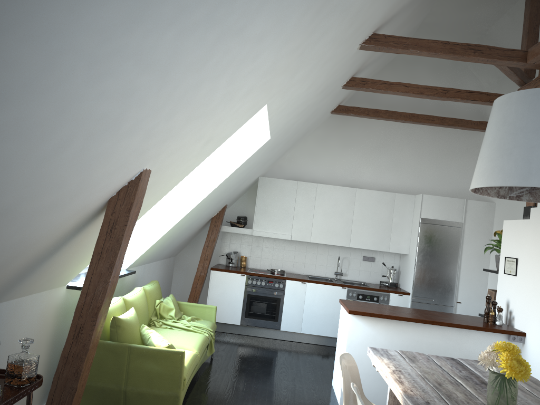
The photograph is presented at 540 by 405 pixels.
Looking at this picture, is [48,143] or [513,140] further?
[513,140]

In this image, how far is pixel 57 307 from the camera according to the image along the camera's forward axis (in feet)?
11.8

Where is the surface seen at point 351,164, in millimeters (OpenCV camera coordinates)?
(1329, -615, 7627)

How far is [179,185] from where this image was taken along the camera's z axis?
17.0 feet

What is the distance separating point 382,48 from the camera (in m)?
4.61

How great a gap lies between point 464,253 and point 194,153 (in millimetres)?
4909

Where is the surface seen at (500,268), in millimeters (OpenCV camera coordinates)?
(2502, 719, 5083)

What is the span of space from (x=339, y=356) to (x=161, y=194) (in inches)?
69.6

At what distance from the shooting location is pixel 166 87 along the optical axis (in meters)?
2.09

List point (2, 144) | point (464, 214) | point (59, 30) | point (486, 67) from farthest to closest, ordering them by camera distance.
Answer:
point (486, 67) → point (464, 214) → point (2, 144) → point (59, 30)

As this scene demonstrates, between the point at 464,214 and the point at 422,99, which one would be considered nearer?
the point at 464,214

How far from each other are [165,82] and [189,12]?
402 mm

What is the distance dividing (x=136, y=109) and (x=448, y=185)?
6.52m

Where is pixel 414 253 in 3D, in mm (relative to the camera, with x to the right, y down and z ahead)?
(2101, 749, 6812)

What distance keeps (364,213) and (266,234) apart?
1.53 m

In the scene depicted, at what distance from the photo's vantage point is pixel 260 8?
216cm

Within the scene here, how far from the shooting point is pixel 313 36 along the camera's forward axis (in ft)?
10.4

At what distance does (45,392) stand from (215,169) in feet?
8.77

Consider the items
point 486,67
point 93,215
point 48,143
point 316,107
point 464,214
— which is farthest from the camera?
point 486,67

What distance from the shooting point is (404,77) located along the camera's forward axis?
7.69 m

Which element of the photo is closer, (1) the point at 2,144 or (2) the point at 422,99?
(1) the point at 2,144

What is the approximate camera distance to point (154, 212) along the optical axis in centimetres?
517

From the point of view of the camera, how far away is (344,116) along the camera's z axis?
7.67 m
